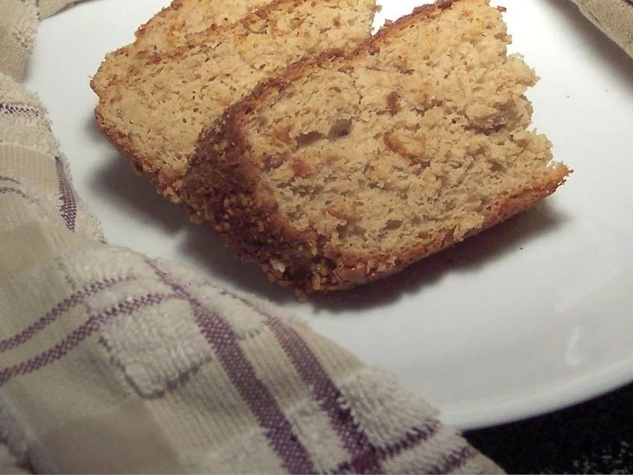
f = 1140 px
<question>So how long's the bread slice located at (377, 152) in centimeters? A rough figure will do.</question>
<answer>about 11 cm</answer>
